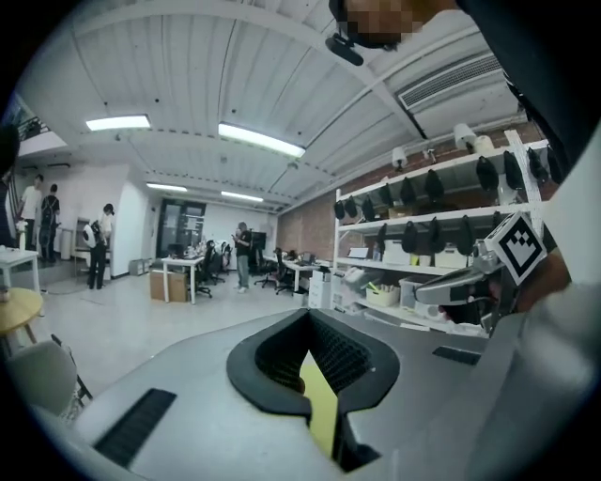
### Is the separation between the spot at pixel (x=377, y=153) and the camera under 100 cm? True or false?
False

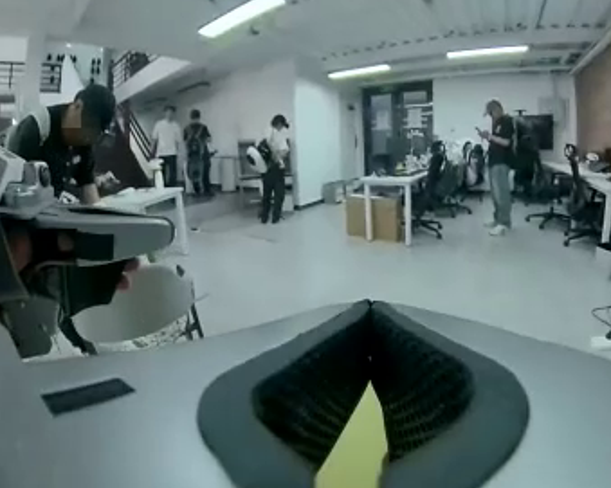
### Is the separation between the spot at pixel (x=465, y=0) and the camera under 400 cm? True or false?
True

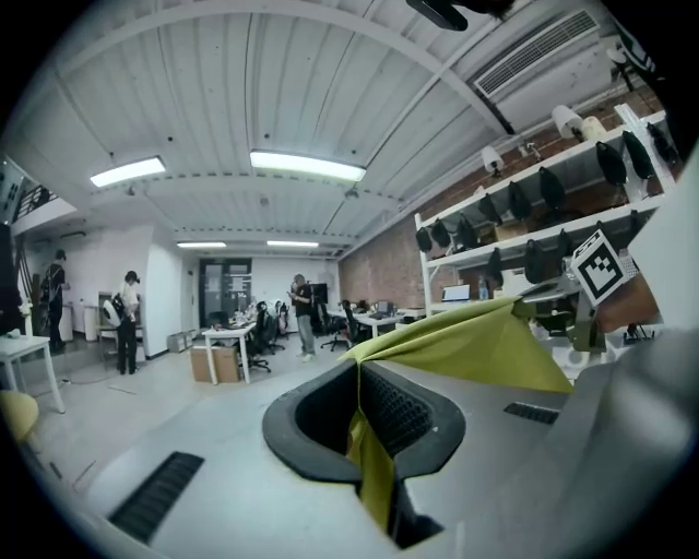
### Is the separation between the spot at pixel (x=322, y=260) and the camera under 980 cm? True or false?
True

